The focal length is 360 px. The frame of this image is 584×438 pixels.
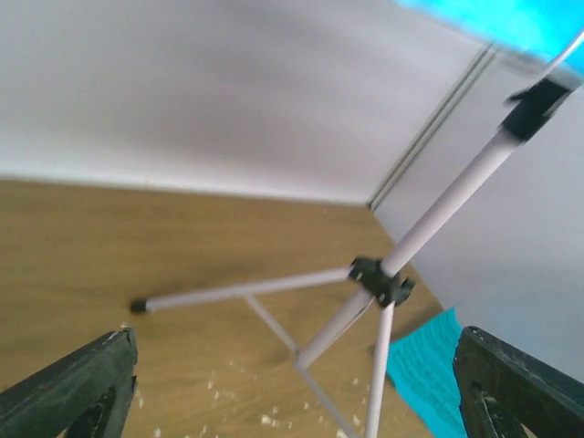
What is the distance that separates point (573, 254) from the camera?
0.666m

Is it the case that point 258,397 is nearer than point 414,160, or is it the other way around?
point 258,397

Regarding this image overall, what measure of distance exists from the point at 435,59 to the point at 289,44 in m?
0.353

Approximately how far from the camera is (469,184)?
298mm

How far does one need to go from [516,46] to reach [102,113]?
575mm

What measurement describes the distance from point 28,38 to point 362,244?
0.711 m

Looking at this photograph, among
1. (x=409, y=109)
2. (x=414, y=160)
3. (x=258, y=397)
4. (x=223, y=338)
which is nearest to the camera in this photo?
(x=258, y=397)

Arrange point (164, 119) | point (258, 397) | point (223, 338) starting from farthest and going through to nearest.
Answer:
1. point (164, 119)
2. point (223, 338)
3. point (258, 397)

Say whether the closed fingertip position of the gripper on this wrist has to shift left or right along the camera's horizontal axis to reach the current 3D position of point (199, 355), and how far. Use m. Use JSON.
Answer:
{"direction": "left", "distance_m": 0.124}

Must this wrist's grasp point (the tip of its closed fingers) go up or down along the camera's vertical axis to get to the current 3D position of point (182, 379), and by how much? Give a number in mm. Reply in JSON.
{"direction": "down", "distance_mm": 162}

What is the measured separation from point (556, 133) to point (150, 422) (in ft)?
2.762

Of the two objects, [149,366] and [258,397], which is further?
[258,397]

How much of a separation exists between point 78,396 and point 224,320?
482 mm

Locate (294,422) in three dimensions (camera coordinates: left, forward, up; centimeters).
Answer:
(-0.5, 46.9, -26.4)

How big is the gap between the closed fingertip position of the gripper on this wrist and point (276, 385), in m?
0.446

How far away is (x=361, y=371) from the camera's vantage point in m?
0.580

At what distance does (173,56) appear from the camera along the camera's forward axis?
21.49 inches

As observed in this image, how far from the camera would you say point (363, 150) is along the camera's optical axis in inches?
34.54

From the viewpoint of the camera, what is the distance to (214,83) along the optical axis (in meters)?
0.603

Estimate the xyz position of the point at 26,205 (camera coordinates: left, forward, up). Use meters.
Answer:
(0.394, 0.527, 0.025)

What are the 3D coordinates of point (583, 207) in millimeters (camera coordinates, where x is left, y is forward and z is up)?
(-544, 657, 28)

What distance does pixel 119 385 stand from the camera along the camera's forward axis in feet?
0.283

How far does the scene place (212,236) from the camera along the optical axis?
65.1cm

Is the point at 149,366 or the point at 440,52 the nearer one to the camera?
the point at 149,366

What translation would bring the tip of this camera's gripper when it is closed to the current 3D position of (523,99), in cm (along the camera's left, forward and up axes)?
(-16.6, 15.9, 12.3)

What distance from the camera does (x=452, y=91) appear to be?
0.848m
